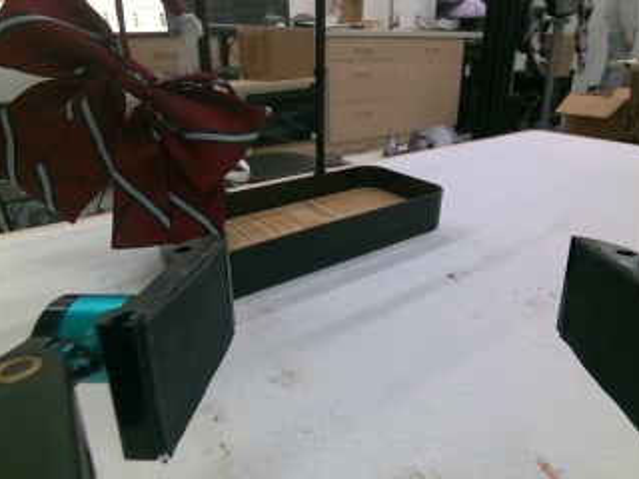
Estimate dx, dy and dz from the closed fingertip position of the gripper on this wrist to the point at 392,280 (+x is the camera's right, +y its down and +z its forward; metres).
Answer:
(0.026, 0.019, 0.154)

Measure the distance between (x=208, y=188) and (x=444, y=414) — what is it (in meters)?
0.165

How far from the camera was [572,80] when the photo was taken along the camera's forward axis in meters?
3.395

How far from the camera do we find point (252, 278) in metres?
0.253

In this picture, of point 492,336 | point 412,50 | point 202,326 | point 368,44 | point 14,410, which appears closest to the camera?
point 14,410

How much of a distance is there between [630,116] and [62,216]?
2.405 meters

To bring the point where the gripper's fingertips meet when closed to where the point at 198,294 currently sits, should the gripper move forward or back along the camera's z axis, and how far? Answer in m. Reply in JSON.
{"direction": "back", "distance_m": 0.023}

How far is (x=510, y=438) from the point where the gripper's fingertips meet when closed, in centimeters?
9.6

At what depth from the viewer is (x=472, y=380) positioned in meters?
0.184

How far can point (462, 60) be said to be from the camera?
11.048 feet

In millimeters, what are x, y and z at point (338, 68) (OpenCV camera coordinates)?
(126, -1090, 2749)

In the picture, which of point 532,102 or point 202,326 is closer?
point 202,326

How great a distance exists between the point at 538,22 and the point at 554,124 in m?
0.800

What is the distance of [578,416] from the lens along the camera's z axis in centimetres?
16.3

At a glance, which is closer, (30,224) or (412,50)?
(30,224)

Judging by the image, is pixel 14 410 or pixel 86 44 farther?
pixel 86 44

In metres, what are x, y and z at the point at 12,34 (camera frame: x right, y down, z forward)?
(-0.145, -0.098, 0.216)

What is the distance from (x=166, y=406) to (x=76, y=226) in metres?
0.341

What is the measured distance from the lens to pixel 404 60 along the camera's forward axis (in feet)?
9.948

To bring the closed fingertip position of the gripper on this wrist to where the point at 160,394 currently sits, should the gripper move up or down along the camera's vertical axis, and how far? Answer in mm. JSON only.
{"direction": "down", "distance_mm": 20}

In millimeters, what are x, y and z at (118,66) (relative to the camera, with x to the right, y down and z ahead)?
(-100, -87, 224)

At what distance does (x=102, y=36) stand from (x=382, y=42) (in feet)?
9.737

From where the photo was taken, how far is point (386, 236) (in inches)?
11.96

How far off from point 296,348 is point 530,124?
12.248ft

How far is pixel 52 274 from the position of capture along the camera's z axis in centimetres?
29.2

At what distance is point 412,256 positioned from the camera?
293 millimetres

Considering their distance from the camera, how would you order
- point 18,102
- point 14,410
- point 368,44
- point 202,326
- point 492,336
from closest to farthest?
point 14,410
point 202,326
point 492,336
point 18,102
point 368,44
